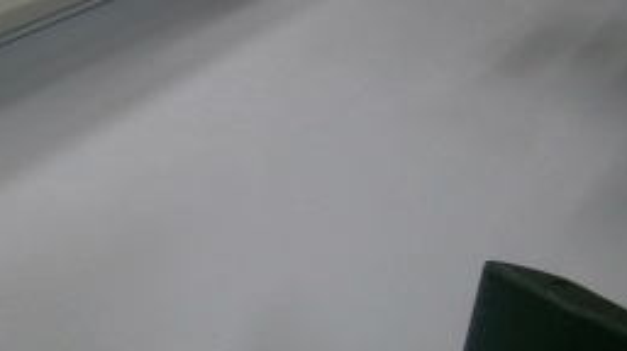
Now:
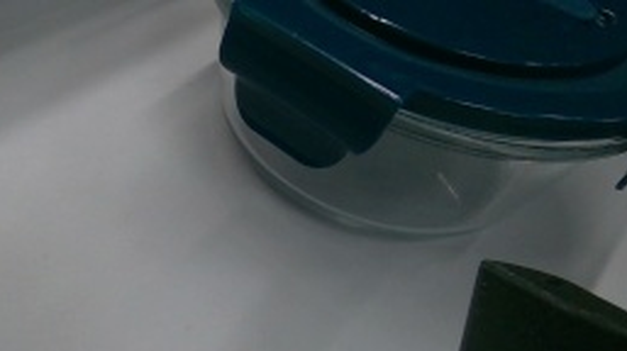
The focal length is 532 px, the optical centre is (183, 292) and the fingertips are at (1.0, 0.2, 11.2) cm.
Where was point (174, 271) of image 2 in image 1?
[201, 283]
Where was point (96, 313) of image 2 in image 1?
[127, 324]
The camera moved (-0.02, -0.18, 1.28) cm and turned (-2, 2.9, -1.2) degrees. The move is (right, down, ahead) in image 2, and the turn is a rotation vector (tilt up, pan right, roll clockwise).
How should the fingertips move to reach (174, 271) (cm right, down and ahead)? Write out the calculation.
In image 1: (201, 283)
Lens distortion: small
With the camera's turn undone = (201, 283) rotated by (2, -2.9, 1.2) degrees = (174, 265)
Parallax in y = 265 − 271 = -6 px, too small to triangulate
Estimated depth ≈ 16.7 cm
Right of the camera = (x − centre x) × depth ÷ focal length = (174 − 183) × 16.7 ÷ 532 = -0.3 cm
Down from the camera = (y − centre y) × depth ÷ focal length = (271 − 292) × 16.7 ÷ 532 = -0.7 cm
Offset = (right, down, depth) − fingertips = (-0.3, -0.7, 16.7) − (1.0, 0.2, 11.2) = (-1.3, -0.9, 5.5) cm
Is that point where the fingertips would close? no
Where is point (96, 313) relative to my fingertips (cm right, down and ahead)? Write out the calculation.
In image 1: (127, 324)
Lens distortion: small
With the camera's turn undone = (127, 324) rotated by (2, -2.9, 1.2) degrees = (99, 304)
Parallax in y = 304 − 313 = -9 px, too small to triangulate
Estimated depth ≈ 15.6 cm
Right of the camera = (x − centre x) × depth ÷ focal length = (96 − 183) × 15.6 ÷ 532 = -2.6 cm
Down from the camera = (y − centre y) × depth ÷ focal length = (313 − 292) × 15.6 ÷ 532 = 0.6 cm
Offset = (right, down, depth) − fingertips = (-2.6, 0.6, 15.6) − (1.0, 0.2, 11.2) = (-3.6, 0.4, 4.4) cm
Is that point where the fingertips would close? no
